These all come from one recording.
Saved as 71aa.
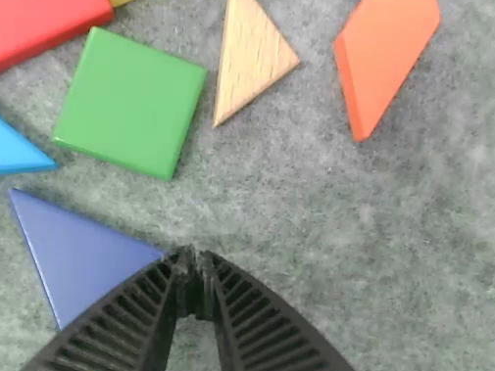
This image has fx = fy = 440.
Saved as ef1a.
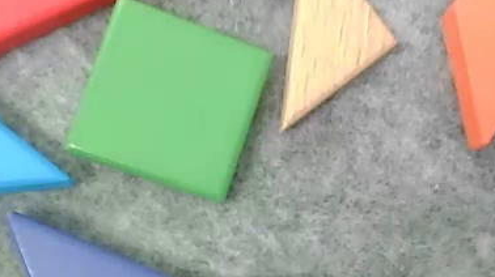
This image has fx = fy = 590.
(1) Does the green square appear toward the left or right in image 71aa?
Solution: left
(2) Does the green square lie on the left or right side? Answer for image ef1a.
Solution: left
